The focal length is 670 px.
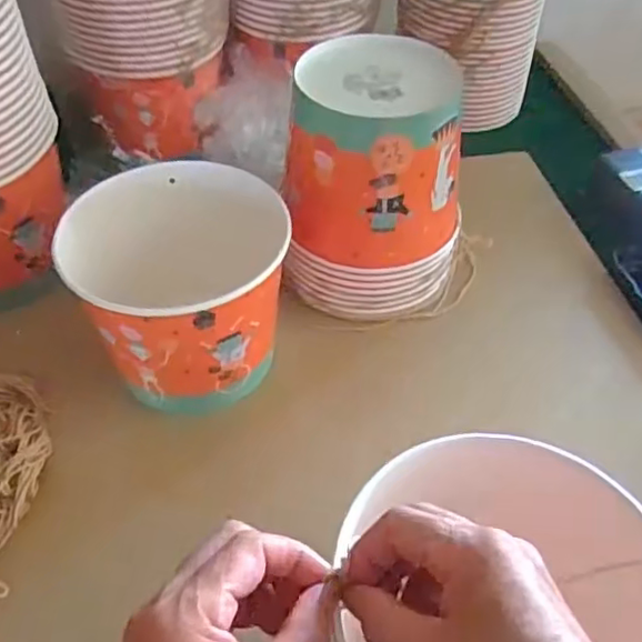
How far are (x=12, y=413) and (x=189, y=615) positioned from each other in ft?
1.001

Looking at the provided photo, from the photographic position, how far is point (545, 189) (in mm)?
707

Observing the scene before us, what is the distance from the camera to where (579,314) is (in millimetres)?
603

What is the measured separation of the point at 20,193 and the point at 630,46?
1069mm

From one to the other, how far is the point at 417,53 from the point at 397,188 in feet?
0.391

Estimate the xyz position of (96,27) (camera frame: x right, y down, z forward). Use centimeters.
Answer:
(-20.4, -26.7, 60.7)

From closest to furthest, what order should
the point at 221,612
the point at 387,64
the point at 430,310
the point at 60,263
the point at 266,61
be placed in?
the point at 221,612 → the point at 60,263 → the point at 387,64 → the point at 430,310 → the point at 266,61

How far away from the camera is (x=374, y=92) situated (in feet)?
1.666

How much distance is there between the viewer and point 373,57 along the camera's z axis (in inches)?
21.03

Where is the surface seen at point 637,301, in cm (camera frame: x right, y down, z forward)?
(29.0, -1.8, 61.4)

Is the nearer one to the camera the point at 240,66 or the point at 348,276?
the point at 348,276

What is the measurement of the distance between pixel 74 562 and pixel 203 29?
48.0 cm

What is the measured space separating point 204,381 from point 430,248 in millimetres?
217

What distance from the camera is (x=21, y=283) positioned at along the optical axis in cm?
57.7

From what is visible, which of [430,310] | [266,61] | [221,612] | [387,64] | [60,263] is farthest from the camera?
[266,61]

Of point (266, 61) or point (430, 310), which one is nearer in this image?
point (430, 310)

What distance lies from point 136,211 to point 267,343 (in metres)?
0.139

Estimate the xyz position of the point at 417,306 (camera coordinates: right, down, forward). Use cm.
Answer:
(8.5, -1.3, 59.4)

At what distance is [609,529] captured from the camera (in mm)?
342

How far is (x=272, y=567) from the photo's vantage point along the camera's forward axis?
0.284 meters

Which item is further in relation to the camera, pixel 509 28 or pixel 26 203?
pixel 509 28

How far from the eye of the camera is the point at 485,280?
62.7 centimetres

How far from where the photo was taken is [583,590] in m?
0.338
